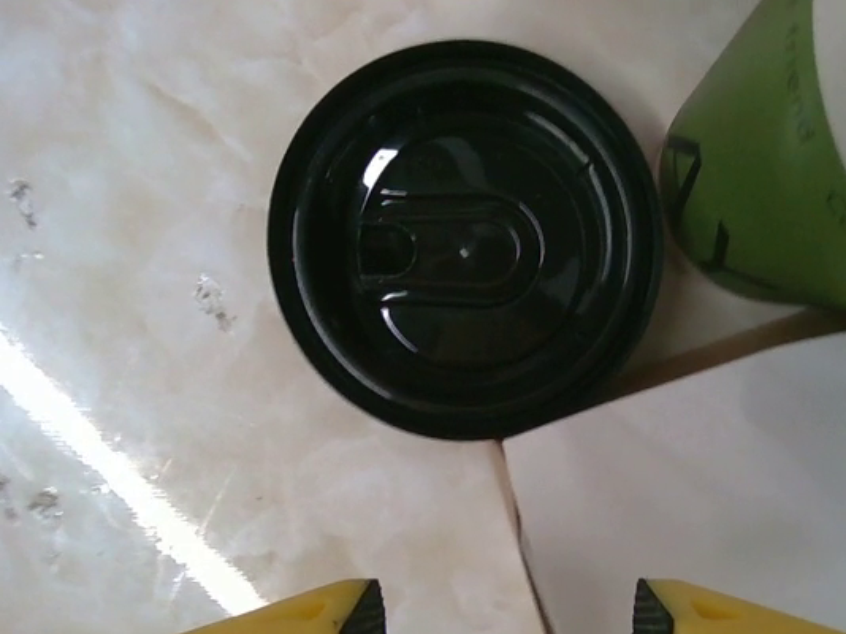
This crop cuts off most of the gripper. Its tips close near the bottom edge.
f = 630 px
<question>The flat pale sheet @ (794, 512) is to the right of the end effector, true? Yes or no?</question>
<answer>yes</answer>
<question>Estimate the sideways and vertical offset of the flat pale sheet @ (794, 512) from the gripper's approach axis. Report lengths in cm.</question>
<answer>Shift 9.1 centimetres to the right and 5.2 centimetres down.</answer>
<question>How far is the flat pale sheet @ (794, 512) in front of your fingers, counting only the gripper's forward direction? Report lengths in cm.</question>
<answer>Close to 8.9 centimetres.</answer>
